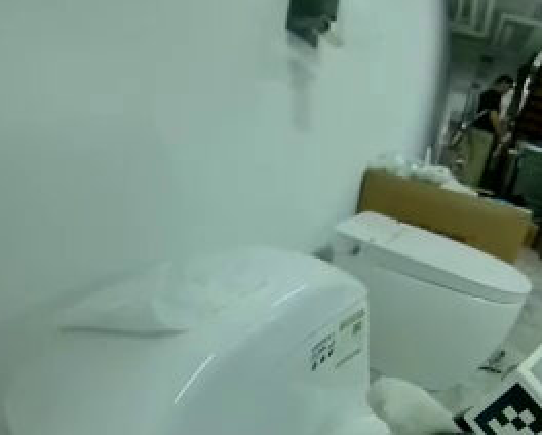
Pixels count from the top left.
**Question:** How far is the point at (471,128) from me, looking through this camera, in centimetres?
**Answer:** Somewhere near 378.1 cm.

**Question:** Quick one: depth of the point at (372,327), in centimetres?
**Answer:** Around 99.6 cm.

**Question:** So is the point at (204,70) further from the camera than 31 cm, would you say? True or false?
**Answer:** True.

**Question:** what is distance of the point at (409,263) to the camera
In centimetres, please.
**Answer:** Maybe 87.8 cm.

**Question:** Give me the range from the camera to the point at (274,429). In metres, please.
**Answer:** The depth is 0.251 m.

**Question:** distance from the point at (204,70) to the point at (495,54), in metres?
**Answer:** Approximately 5.386 m.

